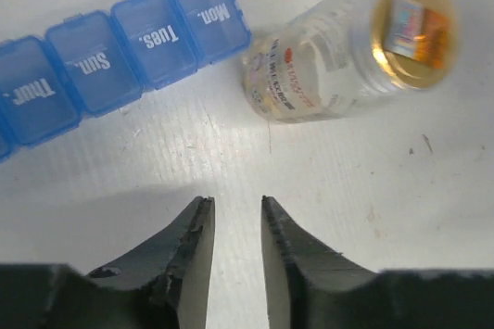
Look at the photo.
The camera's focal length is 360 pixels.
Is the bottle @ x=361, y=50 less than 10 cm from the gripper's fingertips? Yes.
